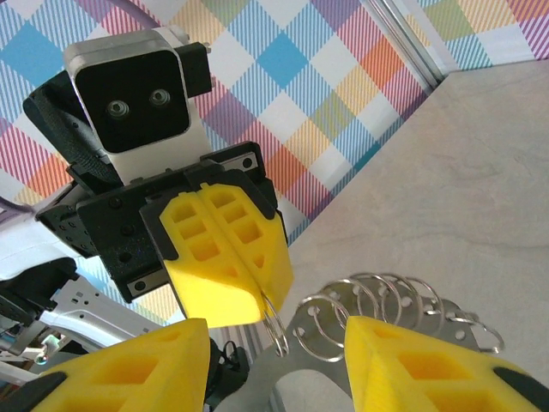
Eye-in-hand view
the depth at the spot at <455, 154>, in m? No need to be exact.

approx. 0.58 metres

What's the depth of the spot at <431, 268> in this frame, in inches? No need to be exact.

approx. 18 inches

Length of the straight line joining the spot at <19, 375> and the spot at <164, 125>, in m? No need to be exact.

approx. 1.41 metres

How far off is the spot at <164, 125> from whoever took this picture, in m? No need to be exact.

approx. 0.16 metres

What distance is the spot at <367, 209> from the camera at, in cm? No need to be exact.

approx. 67 centimetres

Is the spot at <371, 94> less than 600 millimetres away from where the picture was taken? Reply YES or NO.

NO

